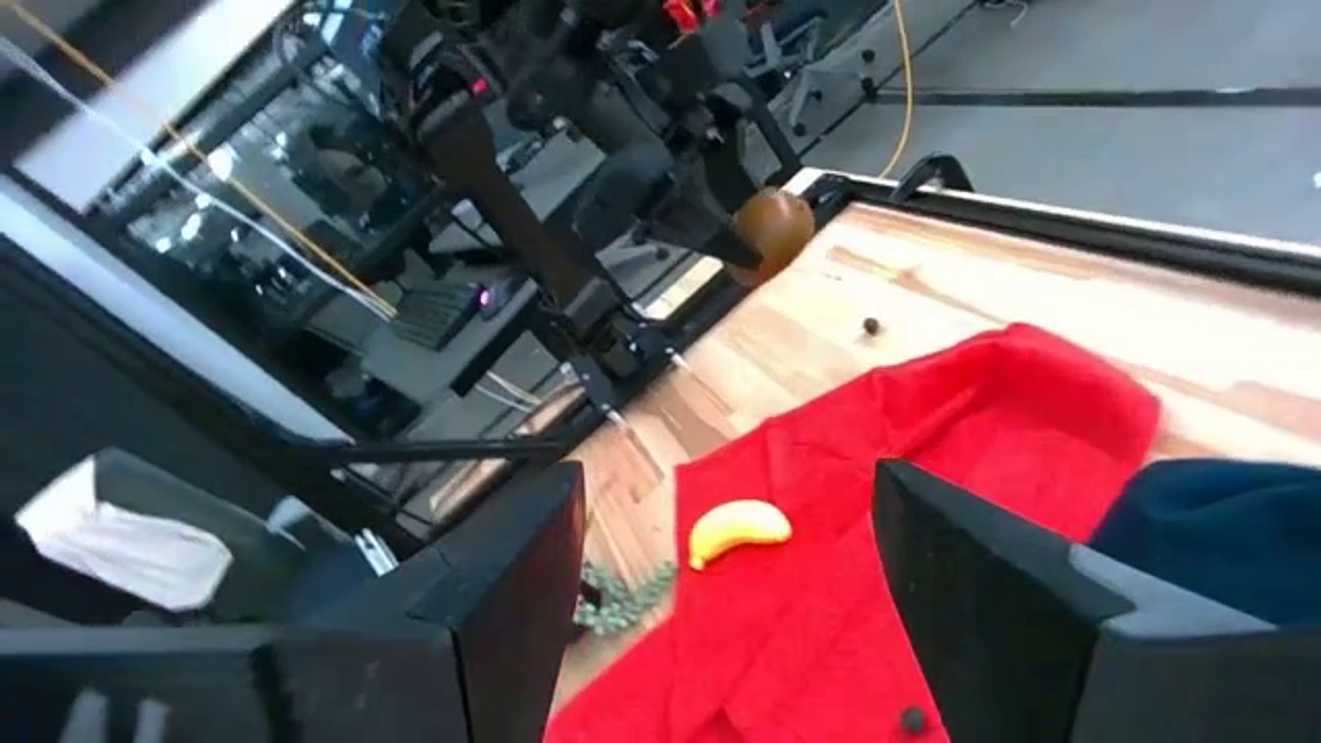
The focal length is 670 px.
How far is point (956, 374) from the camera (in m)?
0.527
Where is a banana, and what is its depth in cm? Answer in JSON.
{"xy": [746, 523], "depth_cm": 54.6}
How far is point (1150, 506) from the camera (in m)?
0.382
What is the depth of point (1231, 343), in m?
0.433
